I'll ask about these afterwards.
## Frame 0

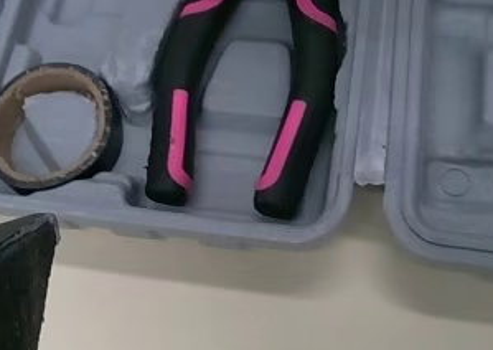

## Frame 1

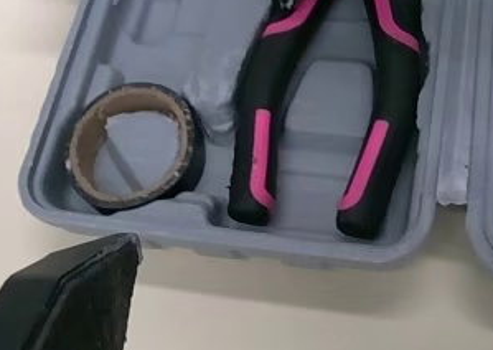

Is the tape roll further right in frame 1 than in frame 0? yes
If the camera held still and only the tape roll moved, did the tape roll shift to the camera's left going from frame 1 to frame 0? yes
